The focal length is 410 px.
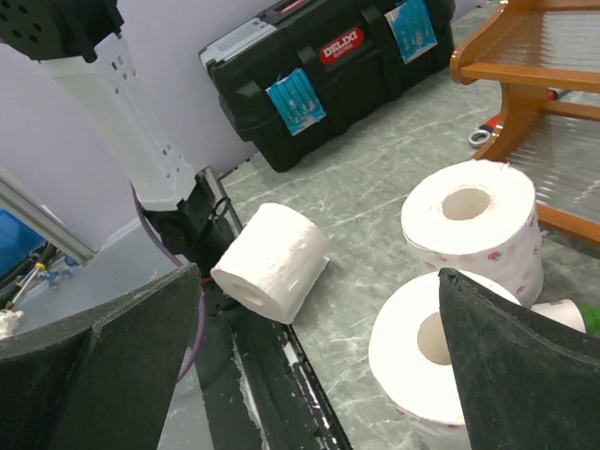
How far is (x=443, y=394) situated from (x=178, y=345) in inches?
7.19

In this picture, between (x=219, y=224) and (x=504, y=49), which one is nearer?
(x=504, y=49)

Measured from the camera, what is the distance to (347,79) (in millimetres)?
650

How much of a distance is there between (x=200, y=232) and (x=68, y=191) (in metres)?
0.399

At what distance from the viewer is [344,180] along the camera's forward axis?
24.93 inches

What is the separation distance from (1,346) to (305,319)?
16.61 inches

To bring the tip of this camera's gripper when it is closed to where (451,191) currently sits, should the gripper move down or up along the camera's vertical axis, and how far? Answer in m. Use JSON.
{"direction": "up", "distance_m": 0.048}

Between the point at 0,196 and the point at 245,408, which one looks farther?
the point at 0,196

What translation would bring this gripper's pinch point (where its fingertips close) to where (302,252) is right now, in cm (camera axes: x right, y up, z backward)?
(-0.2, -1.4, -32.0)

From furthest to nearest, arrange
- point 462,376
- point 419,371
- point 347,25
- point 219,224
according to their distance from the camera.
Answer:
point 219,224
point 347,25
point 419,371
point 462,376

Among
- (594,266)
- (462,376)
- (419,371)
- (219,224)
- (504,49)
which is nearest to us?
(462,376)

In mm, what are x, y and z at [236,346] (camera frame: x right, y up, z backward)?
(-76, -148, -505)

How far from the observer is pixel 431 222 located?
34.1cm

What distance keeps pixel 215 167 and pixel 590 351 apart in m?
0.849

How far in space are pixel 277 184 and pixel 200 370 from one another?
335mm

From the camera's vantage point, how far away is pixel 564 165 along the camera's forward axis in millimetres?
452

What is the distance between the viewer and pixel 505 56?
38.9 centimetres

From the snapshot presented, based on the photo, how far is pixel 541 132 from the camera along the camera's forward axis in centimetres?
50.2

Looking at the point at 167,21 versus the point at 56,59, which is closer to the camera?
the point at 56,59

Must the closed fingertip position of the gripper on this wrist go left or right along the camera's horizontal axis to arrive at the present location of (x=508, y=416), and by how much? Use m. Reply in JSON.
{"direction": "right", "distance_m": 0.039}

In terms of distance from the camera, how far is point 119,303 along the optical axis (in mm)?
107

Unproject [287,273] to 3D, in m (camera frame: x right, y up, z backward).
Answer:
(-0.013, -0.054, -0.456)

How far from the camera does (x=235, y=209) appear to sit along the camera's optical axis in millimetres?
721

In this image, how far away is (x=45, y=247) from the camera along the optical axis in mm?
949

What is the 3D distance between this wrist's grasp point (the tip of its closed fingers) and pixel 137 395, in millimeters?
69

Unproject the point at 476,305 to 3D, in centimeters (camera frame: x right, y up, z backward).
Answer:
(4.7, -2.1, -10.4)

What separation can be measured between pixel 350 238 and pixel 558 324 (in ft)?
1.498
